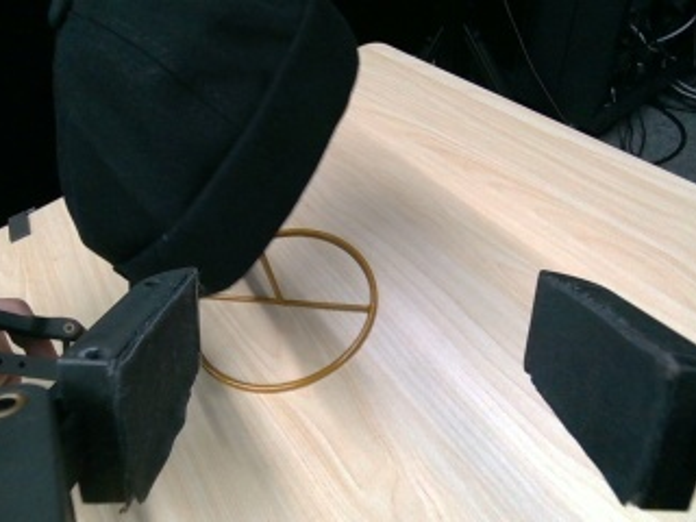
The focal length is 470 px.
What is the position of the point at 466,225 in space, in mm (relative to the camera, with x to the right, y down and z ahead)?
(103, -31, 421)

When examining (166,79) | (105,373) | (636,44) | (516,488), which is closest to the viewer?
(105,373)

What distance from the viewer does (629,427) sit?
73mm

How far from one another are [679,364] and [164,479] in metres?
0.322

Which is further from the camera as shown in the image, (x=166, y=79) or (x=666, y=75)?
(x=666, y=75)

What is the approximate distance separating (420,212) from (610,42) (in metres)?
1.098

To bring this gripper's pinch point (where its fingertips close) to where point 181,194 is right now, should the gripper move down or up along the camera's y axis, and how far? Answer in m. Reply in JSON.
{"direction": "up", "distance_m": 0.033}

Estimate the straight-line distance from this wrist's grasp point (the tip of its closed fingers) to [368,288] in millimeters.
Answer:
277

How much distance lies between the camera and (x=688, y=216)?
1.305 ft

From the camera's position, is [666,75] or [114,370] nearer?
[114,370]

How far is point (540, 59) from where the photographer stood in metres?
1.377

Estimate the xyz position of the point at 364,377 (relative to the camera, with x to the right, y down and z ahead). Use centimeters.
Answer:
(1.1, 8.3, 33.9)

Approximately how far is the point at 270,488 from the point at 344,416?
6.6 centimetres

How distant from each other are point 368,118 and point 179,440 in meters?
0.390

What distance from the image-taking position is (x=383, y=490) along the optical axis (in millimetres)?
289

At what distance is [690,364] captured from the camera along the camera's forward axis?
0.215 ft

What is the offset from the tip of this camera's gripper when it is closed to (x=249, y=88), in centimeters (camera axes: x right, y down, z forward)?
(-4.1, -7.6, 7.4)

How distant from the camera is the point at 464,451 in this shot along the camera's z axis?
0.981 ft

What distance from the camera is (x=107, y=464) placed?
0.209 ft

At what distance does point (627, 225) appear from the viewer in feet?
1.308

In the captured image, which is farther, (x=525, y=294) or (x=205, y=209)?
(x=525, y=294)

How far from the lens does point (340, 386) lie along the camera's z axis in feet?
1.106

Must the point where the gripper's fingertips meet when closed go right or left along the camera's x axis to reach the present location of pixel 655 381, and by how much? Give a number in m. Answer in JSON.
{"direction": "right", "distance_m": 0.041}

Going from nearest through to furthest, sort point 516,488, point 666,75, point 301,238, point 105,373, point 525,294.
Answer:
point 105,373 < point 516,488 < point 525,294 < point 301,238 < point 666,75

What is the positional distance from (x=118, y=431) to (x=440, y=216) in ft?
1.283

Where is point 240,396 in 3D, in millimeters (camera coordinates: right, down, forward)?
(-79, 99, 340)

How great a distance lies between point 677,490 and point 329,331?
303 mm
